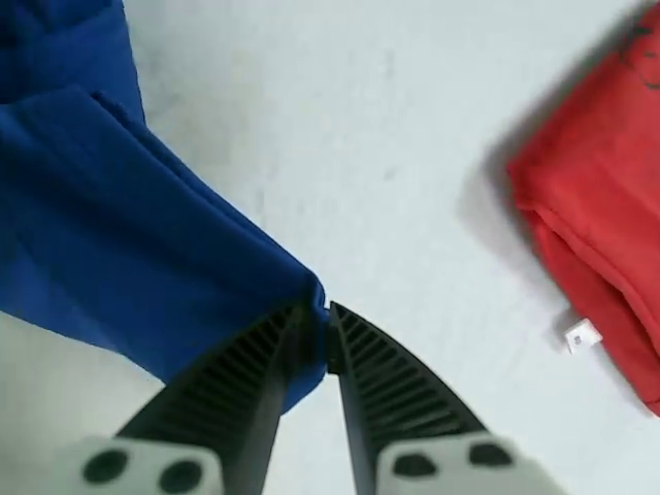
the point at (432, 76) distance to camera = 21.4 cm
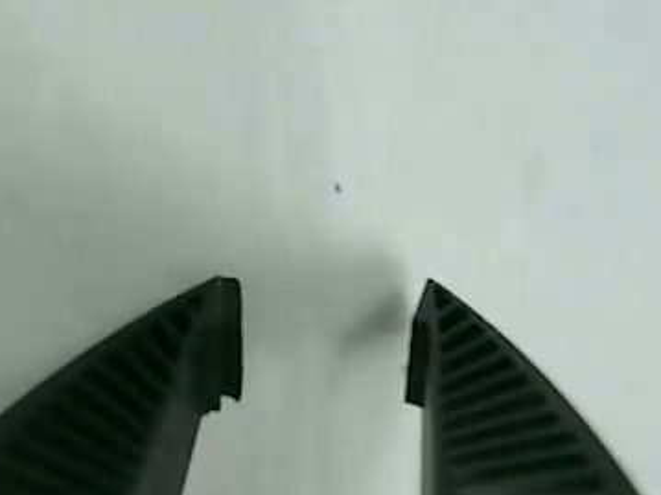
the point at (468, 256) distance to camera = 12.9 cm
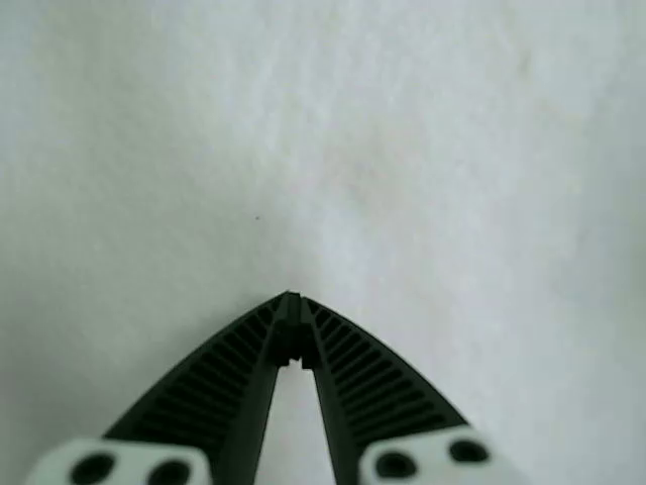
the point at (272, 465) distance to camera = 13.9 cm
